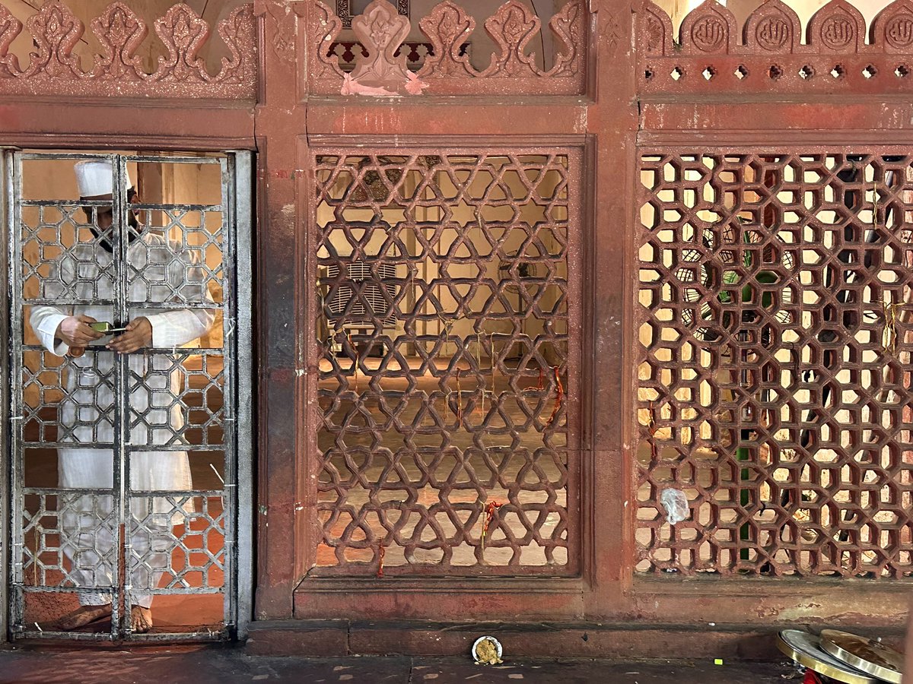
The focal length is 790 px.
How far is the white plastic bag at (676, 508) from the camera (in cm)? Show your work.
Edges: (668, 487), (681, 522)
Physical size: about 17.7 cm
Size in the image = sqrt((681 - 668)^2 + (522 - 487)^2) = 37 px
Distance = focal length * physical size / size in the image = 790 * 17.7 / 37 = 377.9 cm
